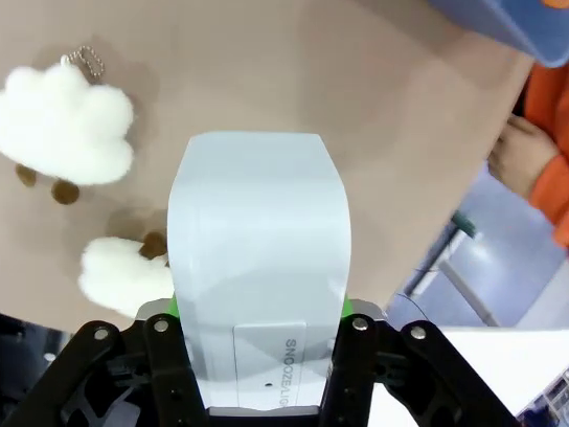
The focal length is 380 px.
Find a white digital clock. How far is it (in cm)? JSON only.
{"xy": [258, 228], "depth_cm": 8.5}
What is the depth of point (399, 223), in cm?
34.2
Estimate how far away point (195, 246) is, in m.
0.09
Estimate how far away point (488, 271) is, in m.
1.83
